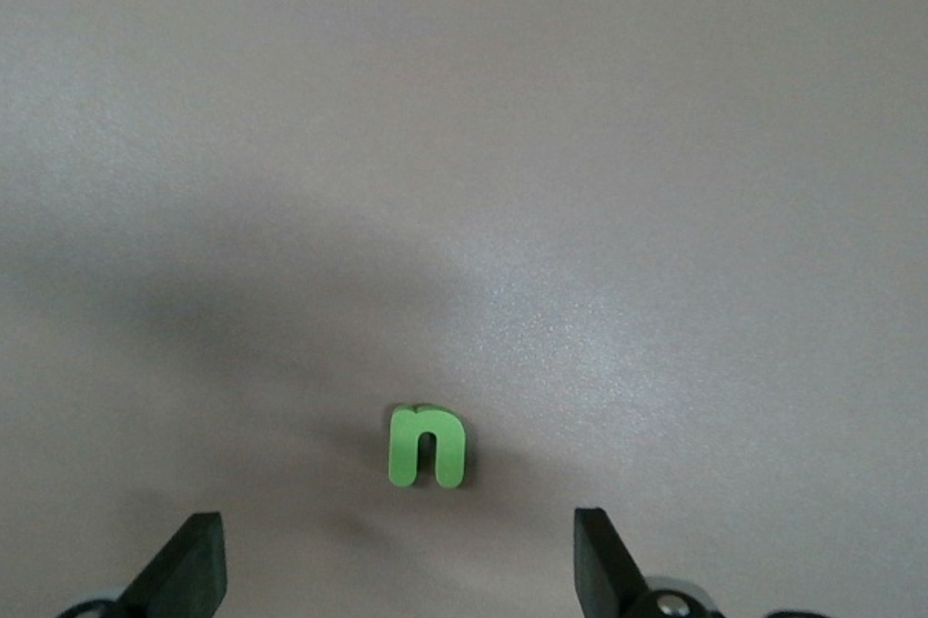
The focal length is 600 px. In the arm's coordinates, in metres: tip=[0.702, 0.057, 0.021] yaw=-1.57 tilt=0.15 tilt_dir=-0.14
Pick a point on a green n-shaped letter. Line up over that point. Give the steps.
Green n-shaped letter: pixel (414, 423)
Going straight down, the gripper lands at: (403, 492)
Error right in the picture ~ 0.004 m
Error up in the picture ~ 0.023 m
Picture right, in the arm's axes = (cos(yaw), sin(yaw)) = (cos(-1.57), sin(-1.57)) = (0.001, -1.000)
Picture up, in the arm's axes = (-sin(yaw), cos(yaw)) = (1.000, 0.001)
Move = error right * picture right + error up * picture up = 0.004 * (0.001, -1.000) + 0.023 * (1.000, 0.001) = (0.023, -0.004) m
Goal = tip + move = (0.702, 0.057) + (0.023, -0.004) = (0.725, 0.053) m
Length of the move = sqrt(0.023**2 + (-0.004)**2) = 0.023 m
Lined up before moving (within 0.02 m)? 0.023 >= 0.02, so no
